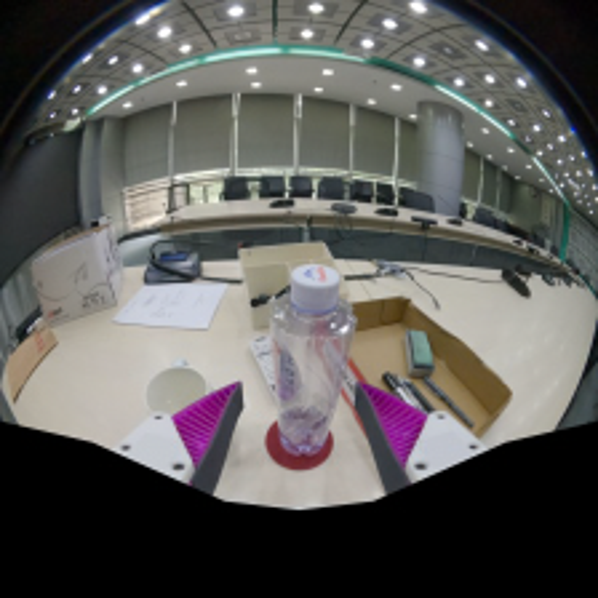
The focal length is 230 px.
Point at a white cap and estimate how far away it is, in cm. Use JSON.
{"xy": [313, 286], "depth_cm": 13.9}
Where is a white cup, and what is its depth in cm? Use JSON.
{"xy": [180, 385], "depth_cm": 24.9}
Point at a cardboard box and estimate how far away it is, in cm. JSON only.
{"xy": [377, 340], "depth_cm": 45.2}
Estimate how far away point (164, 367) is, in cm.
36.3
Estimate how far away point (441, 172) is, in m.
3.116
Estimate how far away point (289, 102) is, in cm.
370.7
